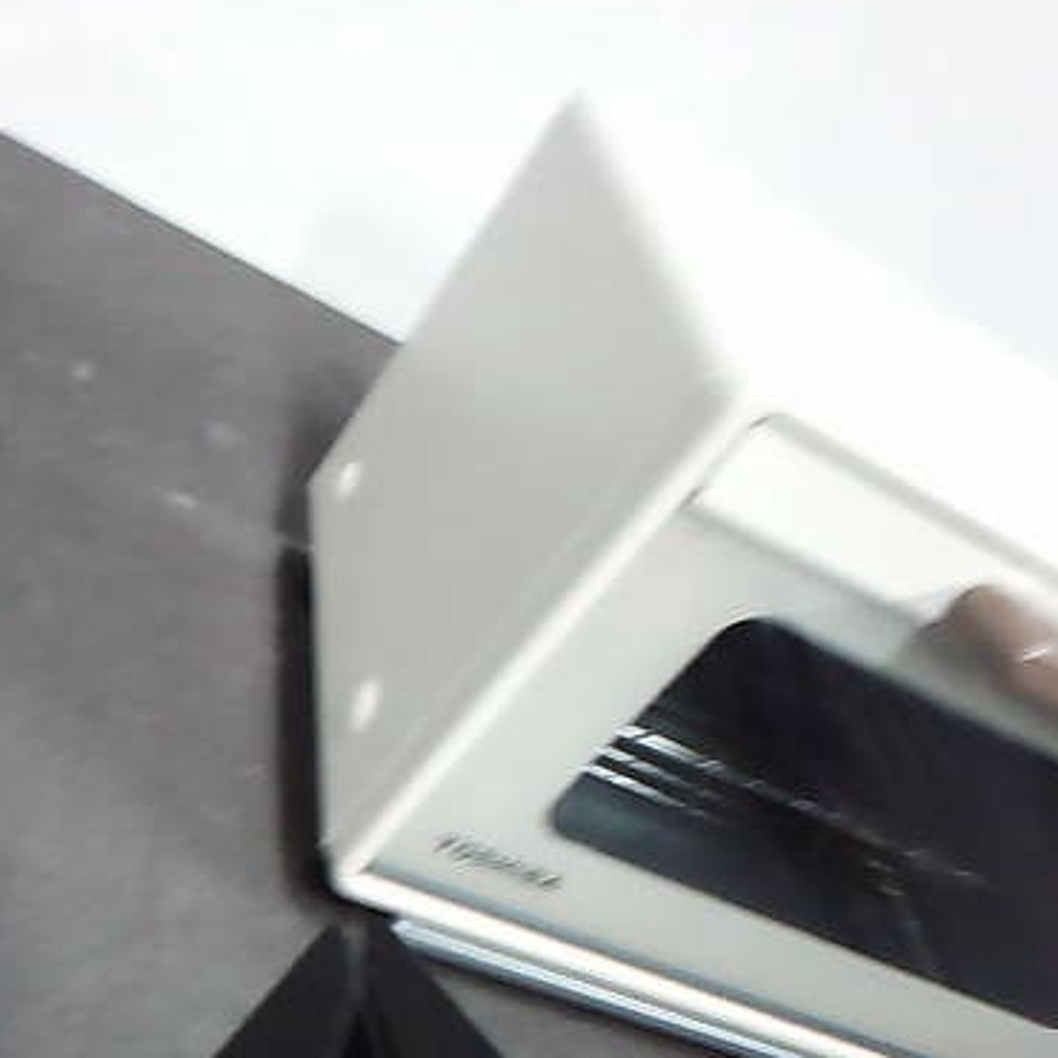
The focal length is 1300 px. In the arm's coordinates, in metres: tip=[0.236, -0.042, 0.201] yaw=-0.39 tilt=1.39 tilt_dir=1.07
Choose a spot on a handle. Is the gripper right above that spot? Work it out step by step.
Handle: pixel (1045, 661)
Spot straight below the gripper: below the image
Gap right in the image ≈ 0.164 m
Gap up in the image ≈ 0.153 m
Image right, in the arm's axes = (cos(yaw), sin(yaw)) = (cos(-0.39), sin(-0.39)) = (0.925, -0.380)
Image up, in the arm's axes = (-sin(yaw), cos(yaw)) = (0.380, 0.925)
Move = gap right × image right + gap up × image up = 0.164 × (0.925, -0.380) + 0.153 × (0.380, 0.925) = (0.210, 0.079) m
New position = tip + move = (0.236, -0.042) + (0.210, 0.079) = (0.446, 0.037) m
Length of the move = √(0.210² + 0.079²) = 0.224 m
Lined up (within 0.02 m)? 0.224 ≥ 0.02, so no
